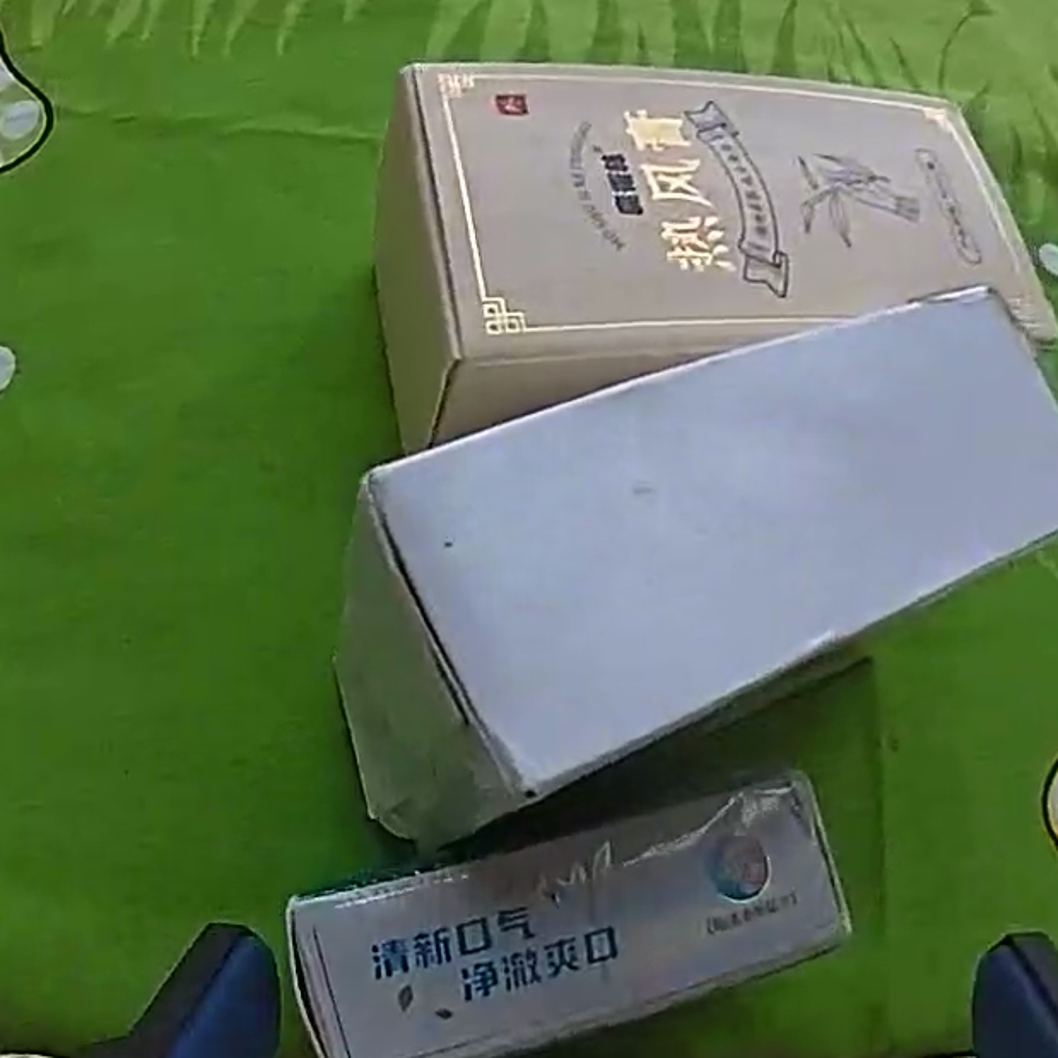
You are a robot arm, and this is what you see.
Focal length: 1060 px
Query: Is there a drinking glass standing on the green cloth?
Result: No, there isn't.
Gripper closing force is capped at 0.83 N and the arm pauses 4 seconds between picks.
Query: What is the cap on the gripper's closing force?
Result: 0.83 N
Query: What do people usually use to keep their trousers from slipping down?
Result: A belt
Query: I'm about to grab the flat white toothpaste carton at 568,956. How wide is it?
Result: 2.4 cm
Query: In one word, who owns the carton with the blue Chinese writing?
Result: Unknown, the photo can't tell.
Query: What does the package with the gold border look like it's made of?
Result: It seems to be made of cardboard.
